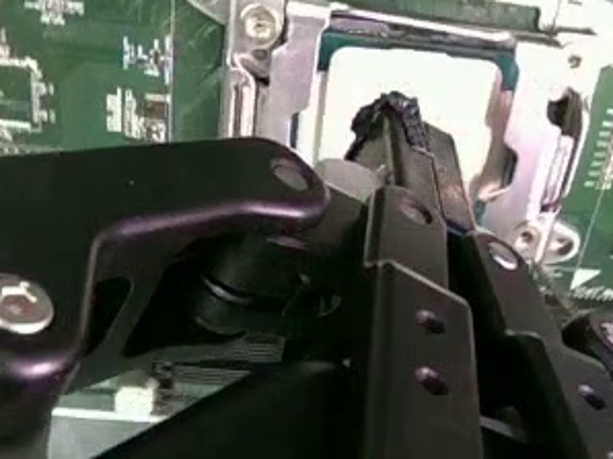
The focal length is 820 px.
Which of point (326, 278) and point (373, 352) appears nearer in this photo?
point (373, 352)

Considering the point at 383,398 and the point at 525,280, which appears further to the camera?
the point at 525,280

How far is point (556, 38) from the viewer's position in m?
0.177

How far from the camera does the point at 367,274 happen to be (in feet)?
0.340

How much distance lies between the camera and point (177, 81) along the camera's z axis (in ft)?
0.619

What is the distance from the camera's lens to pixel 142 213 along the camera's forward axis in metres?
0.094

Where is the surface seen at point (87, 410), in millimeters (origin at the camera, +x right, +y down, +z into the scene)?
(-61, 51, 234)

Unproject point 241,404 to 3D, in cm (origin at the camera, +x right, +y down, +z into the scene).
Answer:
(-0.6, 1.7, 8.2)

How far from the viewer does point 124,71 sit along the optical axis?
187mm

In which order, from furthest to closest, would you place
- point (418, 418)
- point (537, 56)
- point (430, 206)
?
point (537, 56)
point (430, 206)
point (418, 418)

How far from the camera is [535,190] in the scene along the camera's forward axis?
184 mm

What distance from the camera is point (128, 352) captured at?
105mm

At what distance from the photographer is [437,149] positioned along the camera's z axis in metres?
0.157

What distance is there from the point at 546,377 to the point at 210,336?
0.045m

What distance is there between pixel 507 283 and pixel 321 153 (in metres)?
0.078

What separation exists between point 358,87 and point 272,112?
2.1 centimetres

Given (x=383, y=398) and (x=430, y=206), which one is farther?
(x=430, y=206)

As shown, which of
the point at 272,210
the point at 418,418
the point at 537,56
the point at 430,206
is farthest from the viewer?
the point at 537,56

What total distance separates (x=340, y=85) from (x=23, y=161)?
0.325ft

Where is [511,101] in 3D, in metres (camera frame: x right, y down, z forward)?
(0.045, -0.028, 0.177)

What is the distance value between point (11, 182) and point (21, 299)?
1.8cm

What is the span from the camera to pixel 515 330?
4.23 inches
